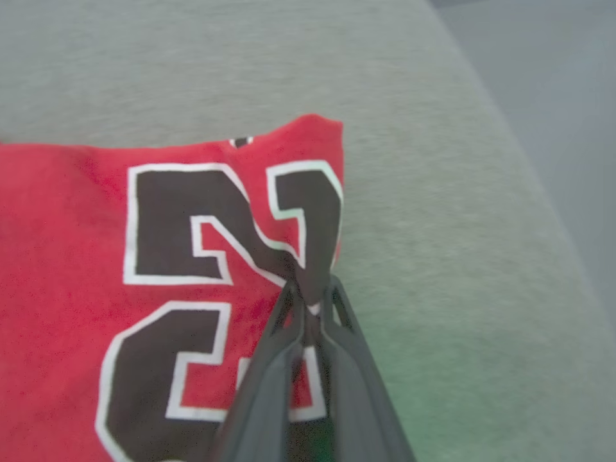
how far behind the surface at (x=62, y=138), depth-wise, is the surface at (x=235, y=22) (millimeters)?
36

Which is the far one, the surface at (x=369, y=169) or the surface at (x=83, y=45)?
surface at (x=83, y=45)

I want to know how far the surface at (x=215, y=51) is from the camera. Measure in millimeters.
181

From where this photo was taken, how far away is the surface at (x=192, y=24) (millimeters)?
190

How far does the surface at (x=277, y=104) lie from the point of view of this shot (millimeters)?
167

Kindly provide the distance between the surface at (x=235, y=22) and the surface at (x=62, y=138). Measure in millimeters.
120

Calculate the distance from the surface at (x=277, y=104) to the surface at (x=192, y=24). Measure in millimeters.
85

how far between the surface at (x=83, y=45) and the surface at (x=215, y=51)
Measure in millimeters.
82

